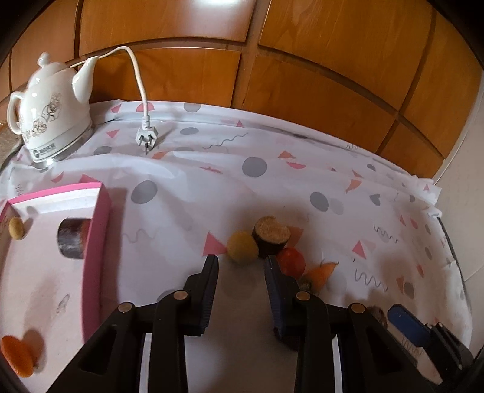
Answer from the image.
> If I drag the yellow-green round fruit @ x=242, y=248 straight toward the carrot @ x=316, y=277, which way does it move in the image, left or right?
right
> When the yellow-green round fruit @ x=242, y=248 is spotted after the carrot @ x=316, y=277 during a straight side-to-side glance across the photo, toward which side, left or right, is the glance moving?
left
